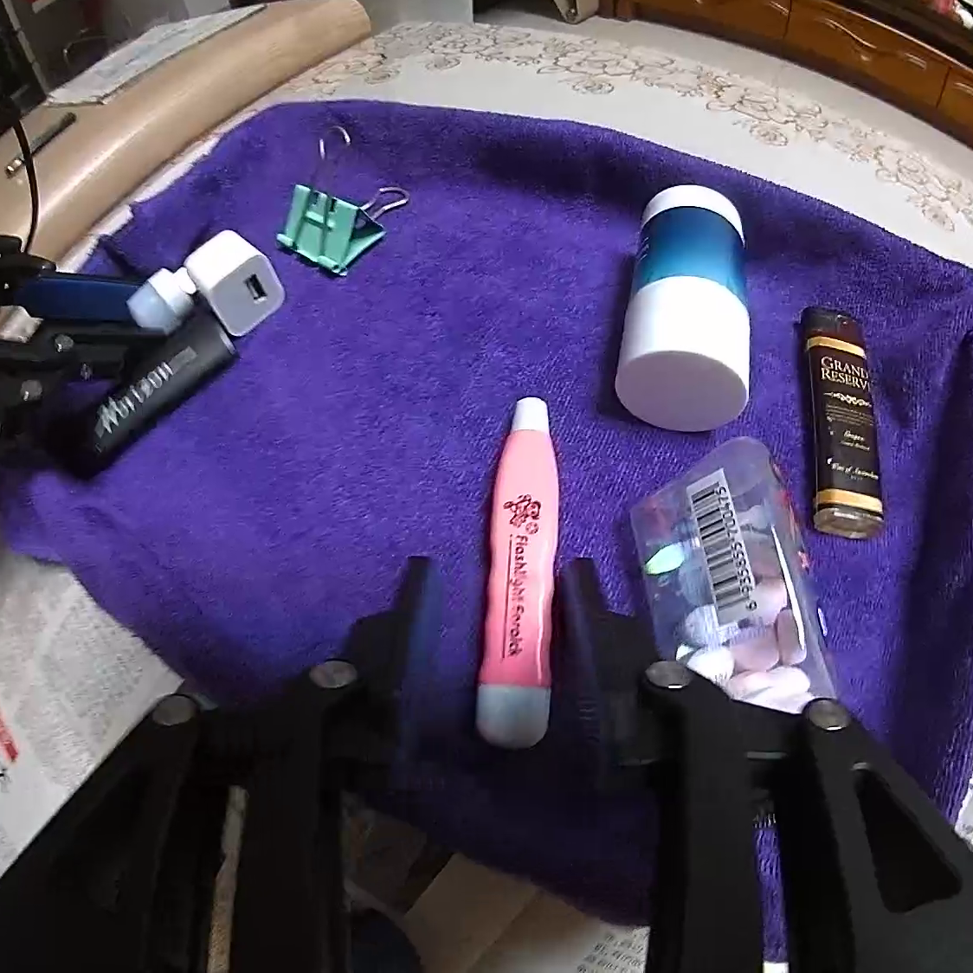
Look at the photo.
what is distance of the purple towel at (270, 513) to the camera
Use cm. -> around 14.4 centimeters
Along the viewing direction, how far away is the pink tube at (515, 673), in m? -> around 0.108 meters
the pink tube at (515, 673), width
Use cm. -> around 1.5 centimeters
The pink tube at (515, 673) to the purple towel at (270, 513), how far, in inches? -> around 3.3 inches
